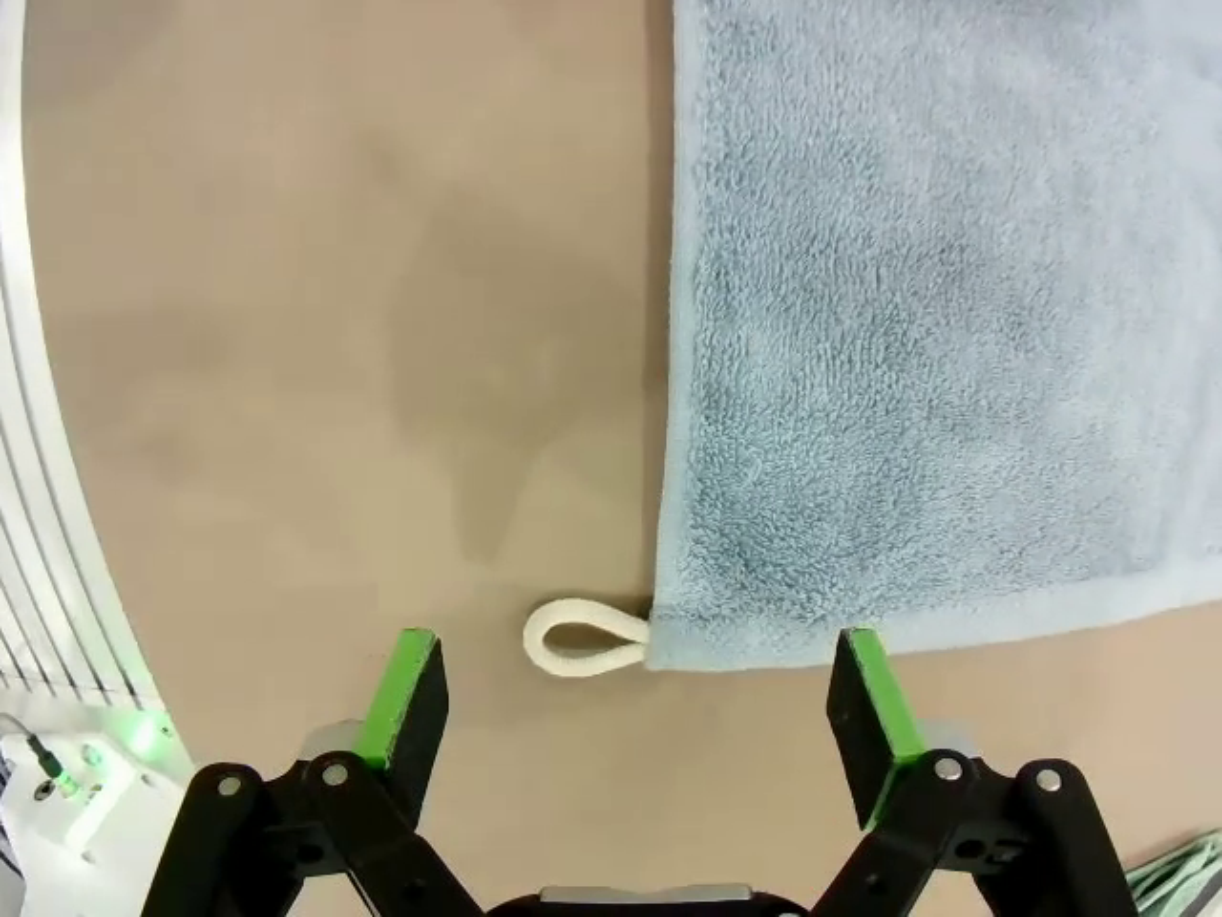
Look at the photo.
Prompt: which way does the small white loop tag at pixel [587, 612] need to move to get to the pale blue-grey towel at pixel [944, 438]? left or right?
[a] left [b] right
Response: b

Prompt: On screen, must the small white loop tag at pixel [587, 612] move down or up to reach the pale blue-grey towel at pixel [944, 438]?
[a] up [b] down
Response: a

